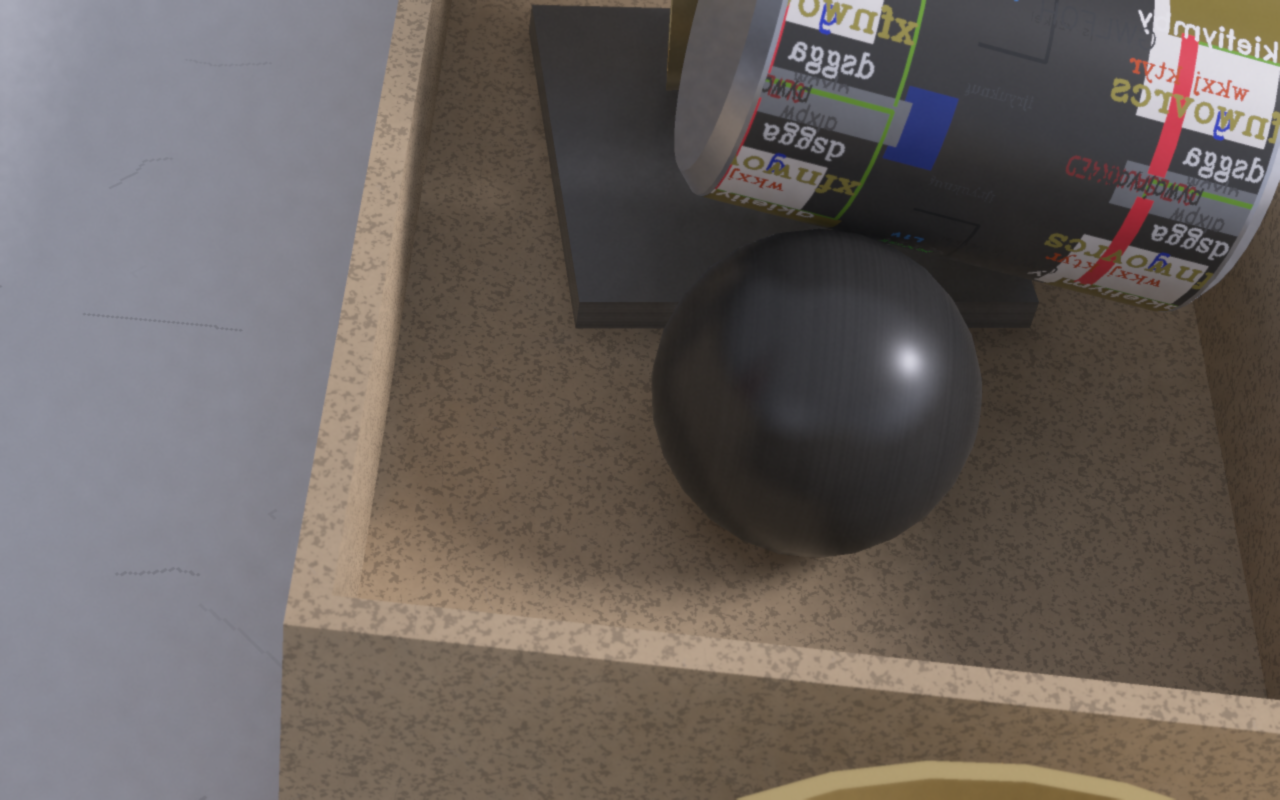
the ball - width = 65 mm
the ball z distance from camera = 430 mm
